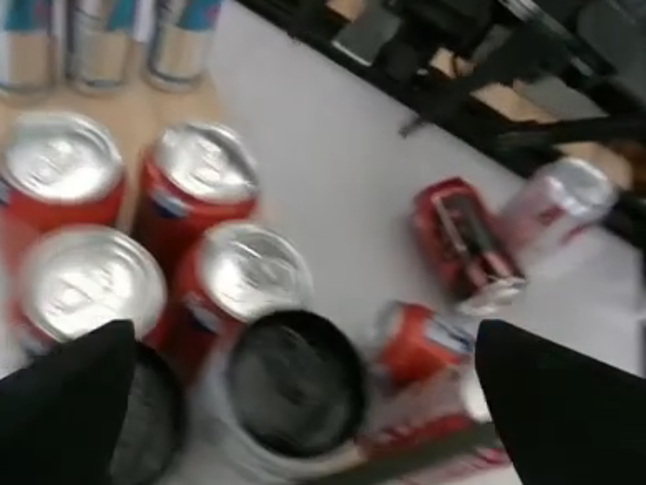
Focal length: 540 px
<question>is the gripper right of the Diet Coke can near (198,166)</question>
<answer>yep</answer>
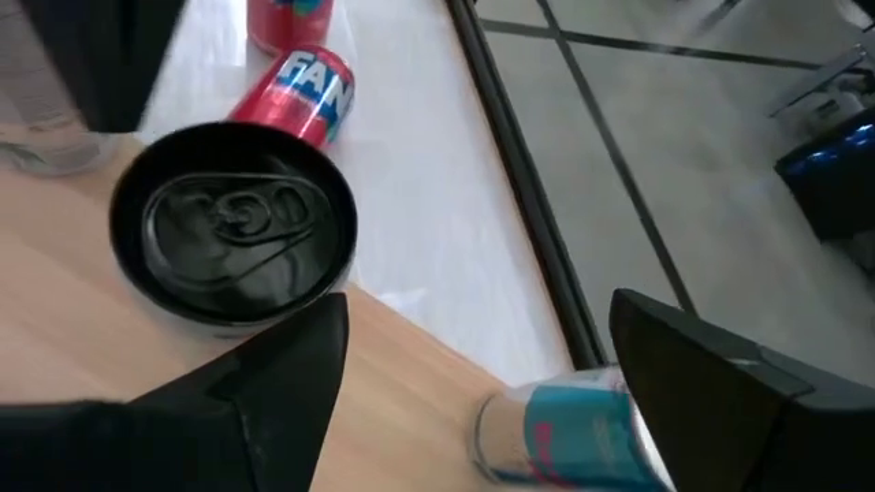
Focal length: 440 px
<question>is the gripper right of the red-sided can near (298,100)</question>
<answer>yep</answer>
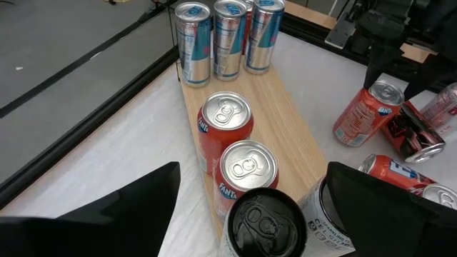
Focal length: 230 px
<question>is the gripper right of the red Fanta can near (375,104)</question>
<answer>nope</answer>
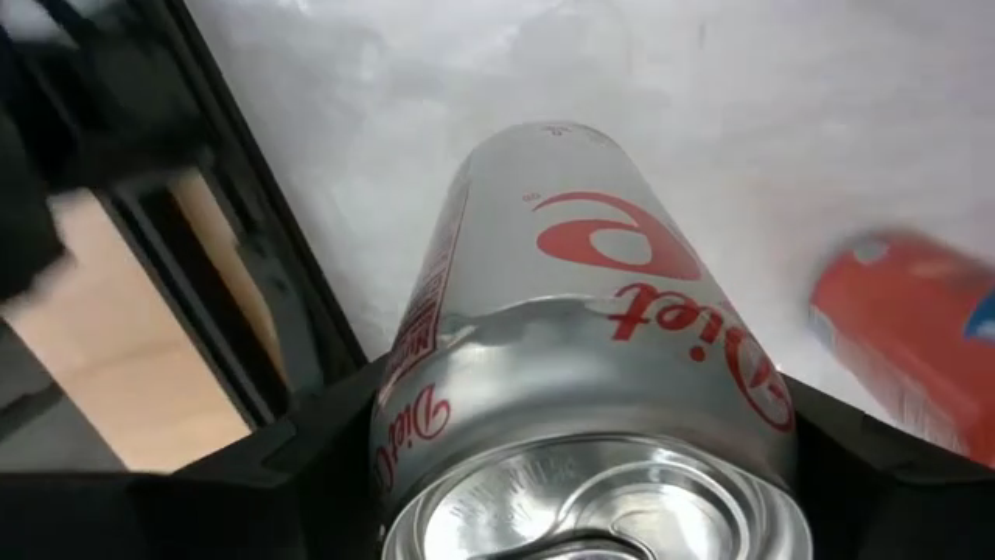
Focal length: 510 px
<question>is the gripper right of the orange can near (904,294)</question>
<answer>nope</answer>
